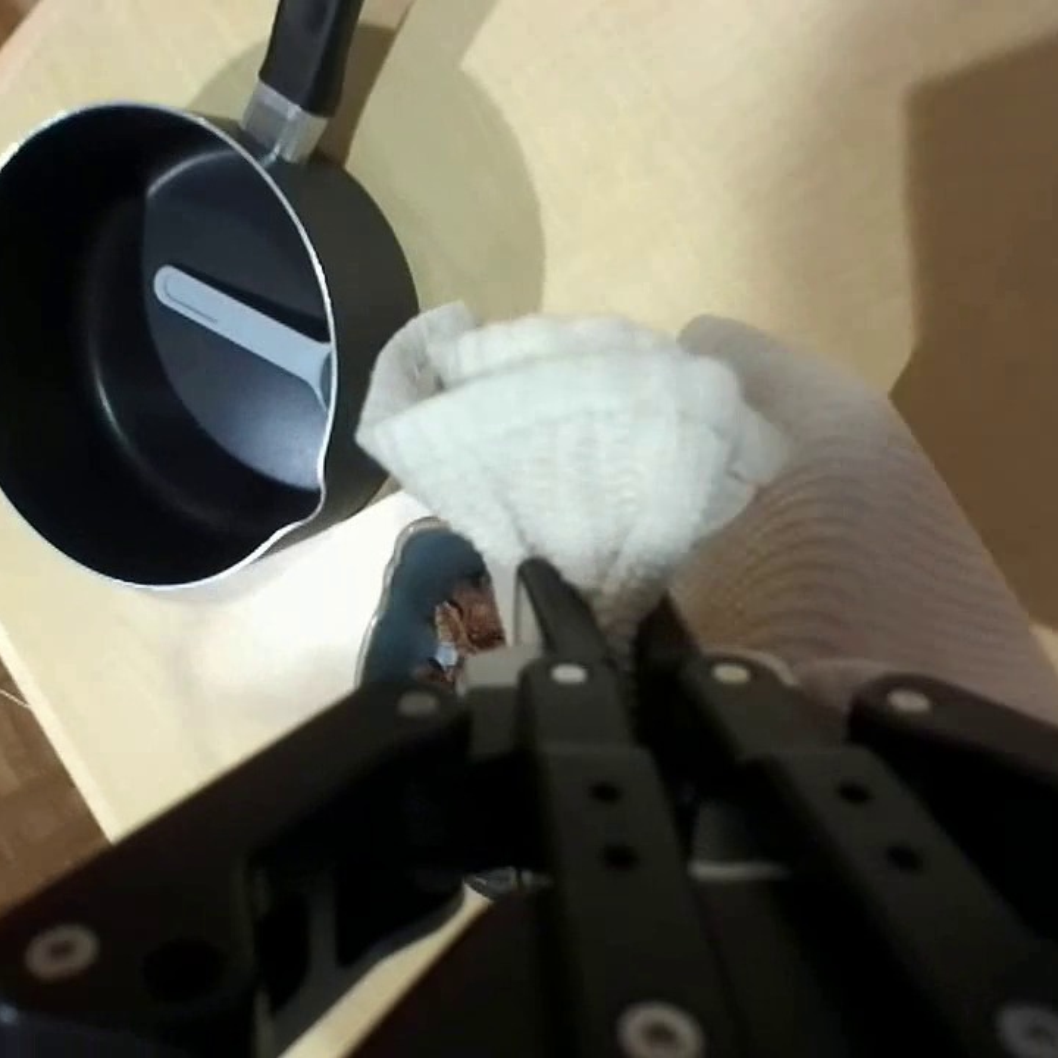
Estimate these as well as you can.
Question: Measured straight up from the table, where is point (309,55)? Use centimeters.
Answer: 7.4 cm

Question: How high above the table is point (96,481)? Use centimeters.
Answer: 4.8 cm

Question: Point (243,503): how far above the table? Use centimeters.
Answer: 1.5 cm

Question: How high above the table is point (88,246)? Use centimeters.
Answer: 2.0 cm

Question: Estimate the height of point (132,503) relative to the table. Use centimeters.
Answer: 4.2 cm

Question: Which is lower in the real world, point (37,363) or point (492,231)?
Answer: point (492,231)

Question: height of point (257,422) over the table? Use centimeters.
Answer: 0.0 cm

